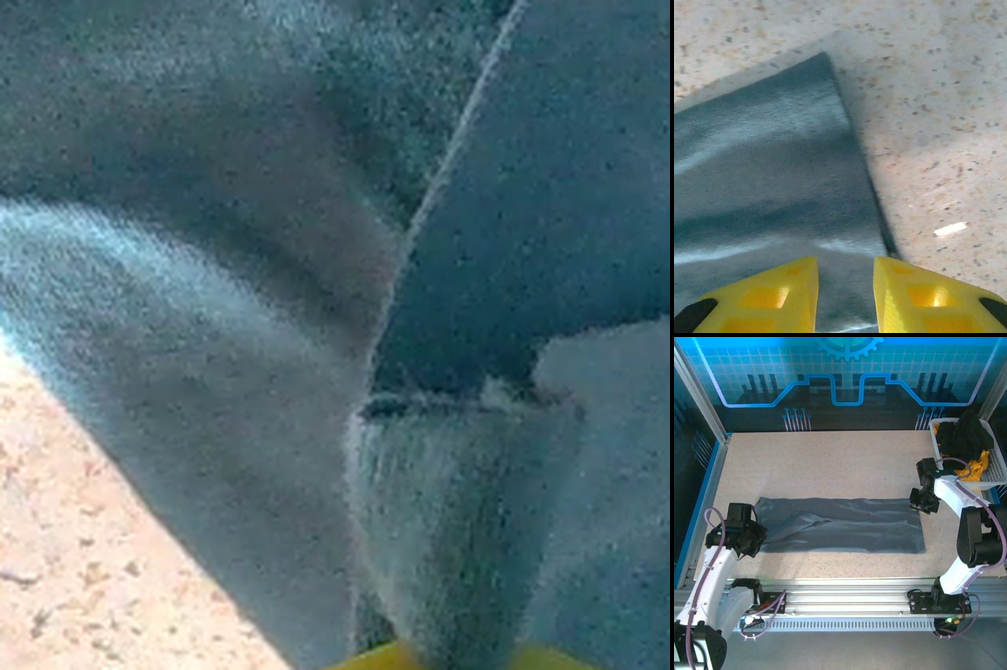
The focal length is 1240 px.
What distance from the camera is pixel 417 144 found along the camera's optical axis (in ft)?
0.54

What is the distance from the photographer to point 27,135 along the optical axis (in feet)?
0.49

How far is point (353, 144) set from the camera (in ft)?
0.53

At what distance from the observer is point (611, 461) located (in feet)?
0.57

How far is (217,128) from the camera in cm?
15.6

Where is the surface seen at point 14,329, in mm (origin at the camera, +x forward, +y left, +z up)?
(161, 40, 1)

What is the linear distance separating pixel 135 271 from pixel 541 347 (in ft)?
0.18

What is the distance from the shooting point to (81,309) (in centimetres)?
16.1

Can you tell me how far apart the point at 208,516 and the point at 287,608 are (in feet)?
0.07

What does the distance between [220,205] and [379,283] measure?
0.079ft

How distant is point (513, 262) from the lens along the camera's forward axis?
16.8cm

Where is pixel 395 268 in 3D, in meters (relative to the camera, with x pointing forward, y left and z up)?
(0.166, -0.008, 0.009)

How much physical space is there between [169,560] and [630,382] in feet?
0.23

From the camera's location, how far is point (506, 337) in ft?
0.56

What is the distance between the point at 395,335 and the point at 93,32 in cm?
5.3

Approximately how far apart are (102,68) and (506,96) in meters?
0.05

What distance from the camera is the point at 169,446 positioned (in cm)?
17.2

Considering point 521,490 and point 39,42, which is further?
point 39,42

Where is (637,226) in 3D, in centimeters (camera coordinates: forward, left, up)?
(17.5, -4.4, 1.6)
